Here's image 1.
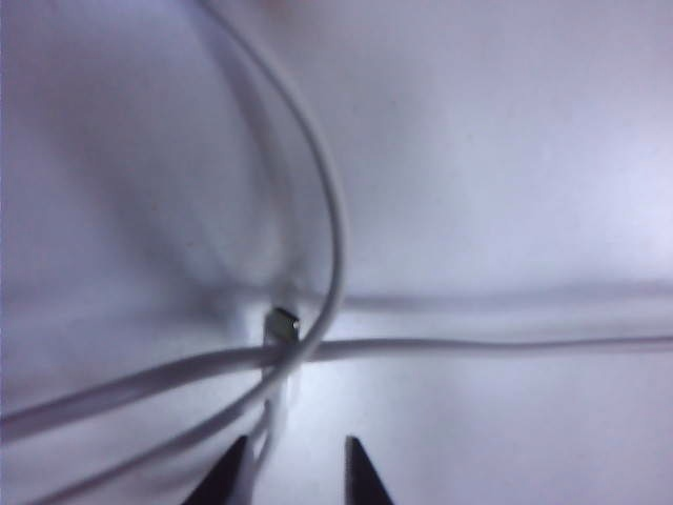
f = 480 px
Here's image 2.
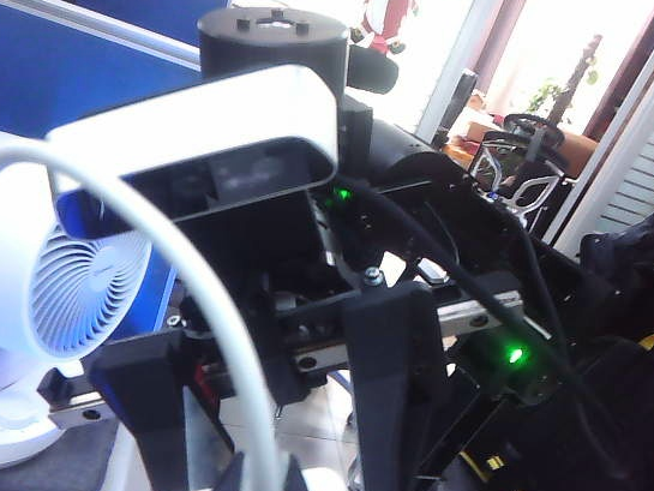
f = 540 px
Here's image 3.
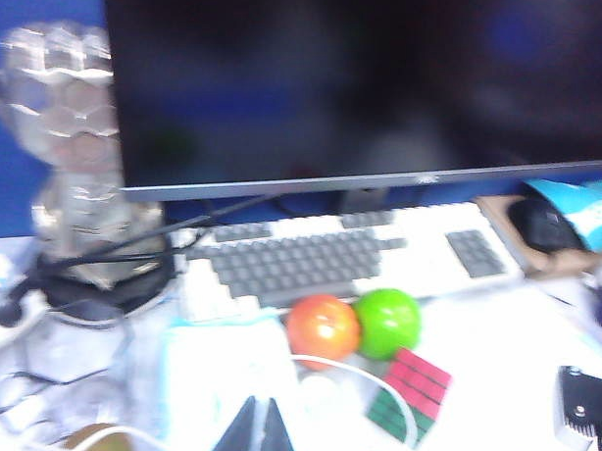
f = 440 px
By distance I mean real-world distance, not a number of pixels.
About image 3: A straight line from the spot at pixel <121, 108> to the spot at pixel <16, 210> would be 11 in long.
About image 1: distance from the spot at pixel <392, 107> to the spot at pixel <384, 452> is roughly 4 in
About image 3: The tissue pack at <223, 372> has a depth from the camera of 16 in.
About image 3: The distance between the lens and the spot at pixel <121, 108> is 13 in.
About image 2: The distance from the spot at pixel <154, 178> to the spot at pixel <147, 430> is 4 in.
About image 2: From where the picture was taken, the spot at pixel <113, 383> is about 6 in away.
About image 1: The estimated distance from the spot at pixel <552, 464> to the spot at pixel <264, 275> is 5 in.
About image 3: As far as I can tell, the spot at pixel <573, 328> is 22 in from the camera.
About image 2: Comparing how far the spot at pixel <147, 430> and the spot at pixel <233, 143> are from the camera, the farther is the spot at pixel <147, 430>.
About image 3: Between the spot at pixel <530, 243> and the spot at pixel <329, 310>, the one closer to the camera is the spot at pixel <329, 310>.
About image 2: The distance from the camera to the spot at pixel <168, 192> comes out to 5 in.
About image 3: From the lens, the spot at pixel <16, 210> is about 20 in away.
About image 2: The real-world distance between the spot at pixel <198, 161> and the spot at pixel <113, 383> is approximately 3 in.
